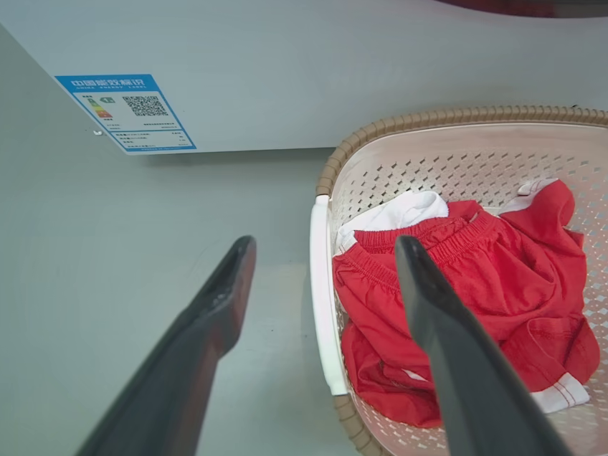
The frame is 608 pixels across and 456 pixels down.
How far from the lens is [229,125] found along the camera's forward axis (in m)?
0.323

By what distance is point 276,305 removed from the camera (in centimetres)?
35.5

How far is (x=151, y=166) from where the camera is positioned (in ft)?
1.331

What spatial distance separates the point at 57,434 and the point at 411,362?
32.9cm

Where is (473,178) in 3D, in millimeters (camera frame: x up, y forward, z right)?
(45, 313, 157)

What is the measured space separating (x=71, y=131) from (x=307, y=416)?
0.415 metres

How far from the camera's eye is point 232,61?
9.86 inches

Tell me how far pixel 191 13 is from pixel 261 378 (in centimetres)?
30.0

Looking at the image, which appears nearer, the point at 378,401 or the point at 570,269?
the point at 378,401

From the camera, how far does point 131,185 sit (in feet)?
1.310

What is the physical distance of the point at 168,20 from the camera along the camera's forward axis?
0.218 meters

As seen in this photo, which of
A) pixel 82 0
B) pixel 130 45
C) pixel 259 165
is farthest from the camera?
pixel 259 165

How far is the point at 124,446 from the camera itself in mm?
56

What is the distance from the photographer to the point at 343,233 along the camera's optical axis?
309mm

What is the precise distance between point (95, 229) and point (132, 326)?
0.115 meters

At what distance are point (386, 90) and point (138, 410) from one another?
28.0cm

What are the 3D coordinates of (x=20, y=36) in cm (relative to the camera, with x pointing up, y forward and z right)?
(12.4, 22.8, -18.2)

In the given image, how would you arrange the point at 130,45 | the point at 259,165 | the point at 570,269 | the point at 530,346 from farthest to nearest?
1. the point at 259,165
2. the point at 570,269
3. the point at 530,346
4. the point at 130,45

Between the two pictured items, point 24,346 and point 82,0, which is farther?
point 24,346

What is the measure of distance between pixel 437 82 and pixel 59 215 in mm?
402

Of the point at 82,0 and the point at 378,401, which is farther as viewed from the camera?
the point at 378,401

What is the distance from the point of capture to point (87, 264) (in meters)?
0.371

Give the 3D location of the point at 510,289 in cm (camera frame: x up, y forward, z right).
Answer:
(-5.3, 28.6, 17.9)
